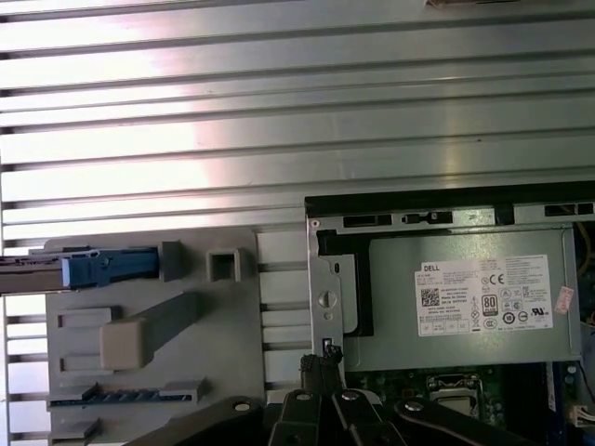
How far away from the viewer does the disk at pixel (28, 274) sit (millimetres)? 222mm
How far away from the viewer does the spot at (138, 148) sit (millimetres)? 379mm
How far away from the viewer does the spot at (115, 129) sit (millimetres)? 380mm
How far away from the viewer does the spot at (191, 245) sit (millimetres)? 370mm
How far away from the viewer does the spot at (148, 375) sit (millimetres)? 366mm
